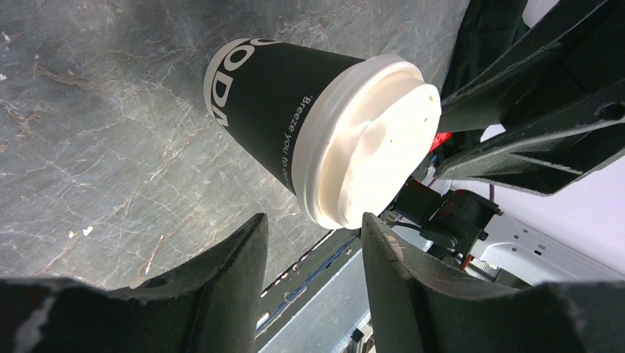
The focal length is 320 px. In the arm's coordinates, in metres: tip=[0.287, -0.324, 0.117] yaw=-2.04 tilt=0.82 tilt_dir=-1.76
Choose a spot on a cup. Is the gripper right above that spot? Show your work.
Cup: at (331, 114)
Where the gripper would land: (313, 217)
Gap right in the picture ≈ 0.005 m
Gap up in the picture ≈ 0.054 m
Picture right, in the arm's axes = (cos(yaw), sin(yaw)) = (cos(-2.04), sin(-2.04)) = (-0.452, -0.892)
Picture up, in the arm's axes = (-sin(yaw), cos(yaw)) = (0.892, -0.452)
Move = gap right × picture right + gap up × picture up = 0.005 × (-0.452, -0.892) + 0.054 × (0.892, -0.452) = (0.046, -0.029) m
Goal = tip + move = (0.287, -0.324) + (0.046, -0.029) = (0.333, -0.353) m
Distance to move = √(0.046² + (-0.029)²) = 0.054 m
Lined up (within 0.02 m)? 0.054 ≥ 0.02, so no
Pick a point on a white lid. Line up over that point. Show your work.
White lid: at (368, 132)
Where the gripper would land: (313, 217)
Gap right in the picture ≈ 0.014 m
Gap up in the picture ≈ 0.047 m
Picture right, in the arm's axes = (cos(yaw), sin(yaw)) = (cos(-2.04), sin(-2.04)) = (-0.452, -0.892)
Picture up, in the arm's axes = (-sin(yaw), cos(yaw)) = (0.892, -0.452)
Move = gap right × picture right + gap up × picture up = 0.014 × (-0.452, -0.892) + 0.047 × (0.892, -0.452) = (0.036, -0.034) m
Goal = tip + move = (0.287, -0.324) + (0.036, -0.034) = (0.323, -0.358) m
Distance to move = √(0.036² + (-0.034)²) = 0.050 m
Lined up already (within 0.02 m)? 0.050 ≥ 0.02, so no
